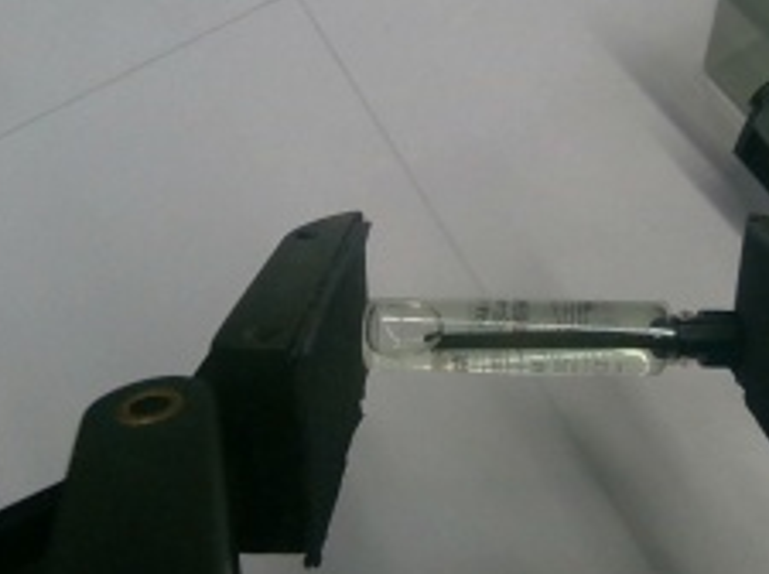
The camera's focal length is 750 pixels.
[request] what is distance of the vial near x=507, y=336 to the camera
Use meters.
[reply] 0.085 meters
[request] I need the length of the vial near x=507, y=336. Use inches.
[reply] 1.4 inches
